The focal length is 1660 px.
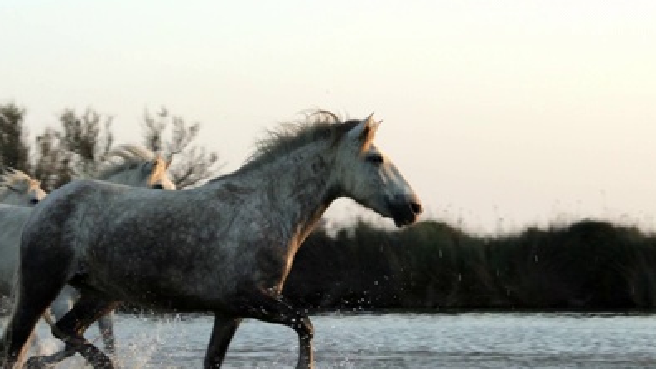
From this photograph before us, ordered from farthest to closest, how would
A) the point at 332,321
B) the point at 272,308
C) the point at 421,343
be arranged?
the point at 332,321, the point at 421,343, the point at 272,308

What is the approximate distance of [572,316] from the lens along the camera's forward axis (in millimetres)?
23060

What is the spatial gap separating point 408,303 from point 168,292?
17.5 m

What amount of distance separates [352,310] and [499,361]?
457 inches

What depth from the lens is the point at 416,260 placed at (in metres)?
27.6

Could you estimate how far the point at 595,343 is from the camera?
57.7ft

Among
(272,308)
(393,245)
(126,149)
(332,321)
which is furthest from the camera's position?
(393,245)

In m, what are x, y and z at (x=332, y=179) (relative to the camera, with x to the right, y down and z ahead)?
(0.03, -0.03, 10.51)

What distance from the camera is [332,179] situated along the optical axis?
414 inches

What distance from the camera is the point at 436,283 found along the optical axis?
1078 inches

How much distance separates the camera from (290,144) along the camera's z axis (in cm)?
1064

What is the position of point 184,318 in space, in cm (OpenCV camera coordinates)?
(-223, 209, 2591)

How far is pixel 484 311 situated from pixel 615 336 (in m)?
6.28

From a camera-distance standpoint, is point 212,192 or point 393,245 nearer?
point 212,192

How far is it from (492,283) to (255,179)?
16.9 metres

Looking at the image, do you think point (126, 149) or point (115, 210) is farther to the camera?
point (126, 149)

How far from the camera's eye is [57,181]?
111ft

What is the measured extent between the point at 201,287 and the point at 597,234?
17653 millimetres

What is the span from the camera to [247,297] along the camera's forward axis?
1006cm

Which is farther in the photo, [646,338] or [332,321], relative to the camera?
[332,321]

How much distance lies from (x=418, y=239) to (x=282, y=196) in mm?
17310

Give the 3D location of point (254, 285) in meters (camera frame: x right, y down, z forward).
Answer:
(-0.45, 0.61, 10.09)

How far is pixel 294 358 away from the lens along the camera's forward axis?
16211 millimetres
